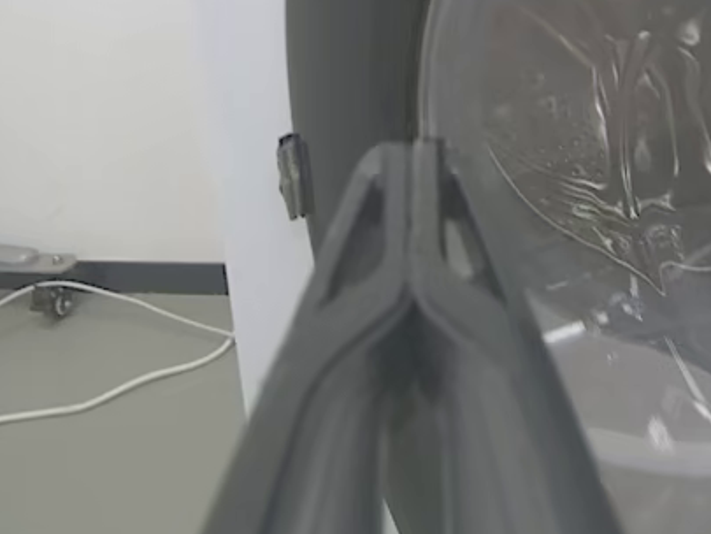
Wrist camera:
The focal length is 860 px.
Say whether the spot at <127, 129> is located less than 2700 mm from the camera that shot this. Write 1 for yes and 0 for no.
1
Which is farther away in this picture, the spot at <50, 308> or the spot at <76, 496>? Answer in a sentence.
Of the spot at <50, 308> and the spot at <76, 496>, the more distant from the viewpoint is the spot at <50, 308>.
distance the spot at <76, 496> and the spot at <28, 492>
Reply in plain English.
Straight-line distance, the spot at <76, 496> to the spot at <28, 492>: 52 mm.
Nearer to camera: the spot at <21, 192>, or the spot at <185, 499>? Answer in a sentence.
Between the spot at <21, 192> and the spot at <185, 499>, the one closer to the camera is the spot at <185, 499>.
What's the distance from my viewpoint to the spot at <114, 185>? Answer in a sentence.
The spot at <114, 185> lies at roughly 1242 mm from the camera.
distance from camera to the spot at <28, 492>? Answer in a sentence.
The picture puts the spot at <28, 492> at a depth of 986 mm.
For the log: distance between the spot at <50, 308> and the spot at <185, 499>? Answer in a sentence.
The vector from the spot at <50, 308> to the spot at <185, 499> has a length of 467 mm.
